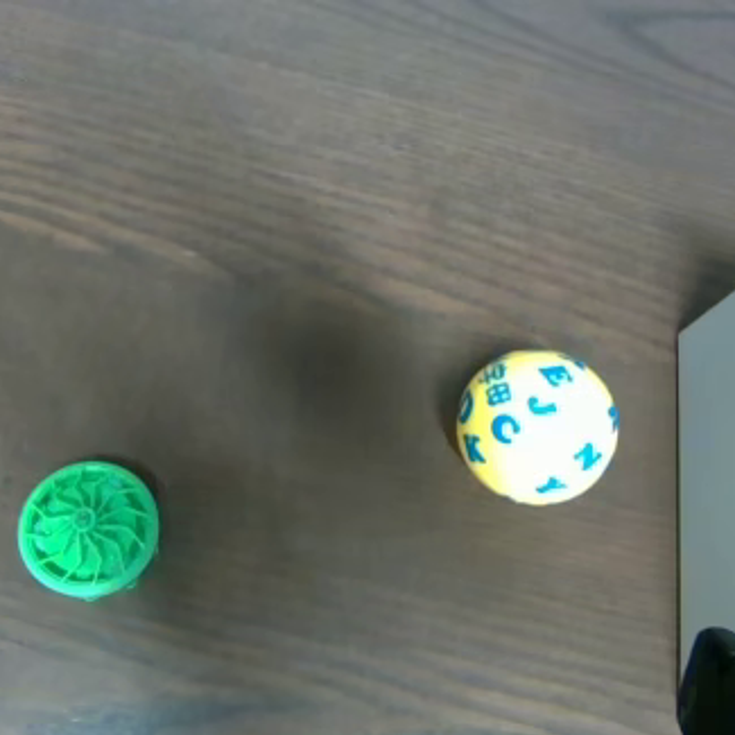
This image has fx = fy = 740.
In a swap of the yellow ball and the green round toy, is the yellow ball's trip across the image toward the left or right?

left

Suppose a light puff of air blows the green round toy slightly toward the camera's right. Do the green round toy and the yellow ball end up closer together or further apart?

closer together

